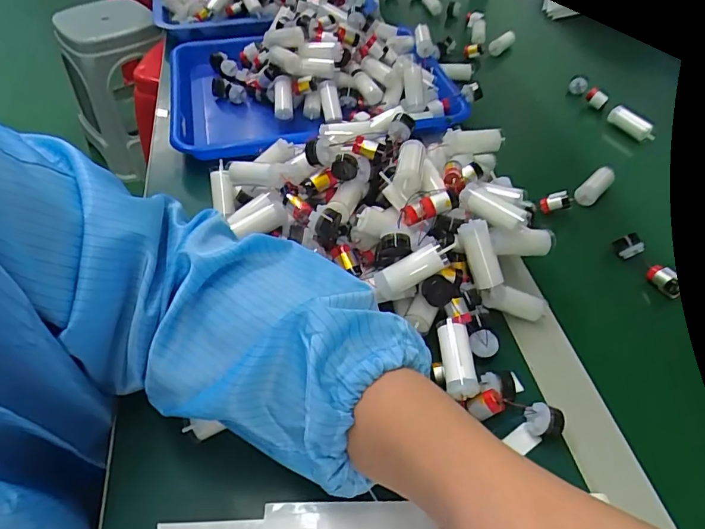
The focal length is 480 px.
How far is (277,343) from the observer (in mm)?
233

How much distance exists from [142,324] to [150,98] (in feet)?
3.798

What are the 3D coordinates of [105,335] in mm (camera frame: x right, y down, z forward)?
(-140, 40, 270)

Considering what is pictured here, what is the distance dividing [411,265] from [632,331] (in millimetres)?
235

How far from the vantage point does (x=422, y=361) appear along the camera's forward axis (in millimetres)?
255

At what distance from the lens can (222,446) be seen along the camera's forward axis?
30.6 centimetres

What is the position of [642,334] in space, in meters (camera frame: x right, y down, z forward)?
(0.255, 0.062, 0.418)

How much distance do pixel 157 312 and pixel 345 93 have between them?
39.9cm

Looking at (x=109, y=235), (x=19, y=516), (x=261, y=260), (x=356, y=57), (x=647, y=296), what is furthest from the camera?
(x=356, y=57)

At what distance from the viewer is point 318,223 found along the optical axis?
343 mm

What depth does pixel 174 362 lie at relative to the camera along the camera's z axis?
0.865 feet

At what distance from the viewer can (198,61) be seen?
653 millimetres

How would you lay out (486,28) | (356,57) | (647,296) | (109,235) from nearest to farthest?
(109,235)
(647,296)
(356,57)
(486,28)

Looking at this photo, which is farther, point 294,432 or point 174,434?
point 174,434

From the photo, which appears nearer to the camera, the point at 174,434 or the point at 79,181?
the point at 79,181

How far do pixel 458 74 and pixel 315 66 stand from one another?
0.725 ft

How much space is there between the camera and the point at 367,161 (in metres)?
0.388

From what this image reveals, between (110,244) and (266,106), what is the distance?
0.391m

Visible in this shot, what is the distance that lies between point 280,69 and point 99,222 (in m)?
0.357

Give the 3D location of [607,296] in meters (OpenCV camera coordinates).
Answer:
(0.239, 0.030, 0.444)

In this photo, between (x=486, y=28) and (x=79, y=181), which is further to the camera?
(x=486, y=28)

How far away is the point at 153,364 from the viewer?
264 mm

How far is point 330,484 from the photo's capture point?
22.6 cm
